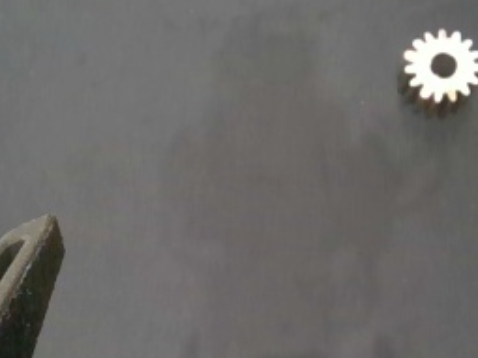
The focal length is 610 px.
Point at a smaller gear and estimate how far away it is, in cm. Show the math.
Pixel: (441, 75)
Endpoints: (443, 30), (443, 107)
Apparent span = 107 - 30 = 77 px
Physical span ≈ 4.3 cm
Depth = focal length × physical span / apparent span = 610 × 4.3 / 77 = 34.1 cm
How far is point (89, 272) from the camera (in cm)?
36.1
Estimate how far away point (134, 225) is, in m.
0.362
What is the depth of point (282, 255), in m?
0.354
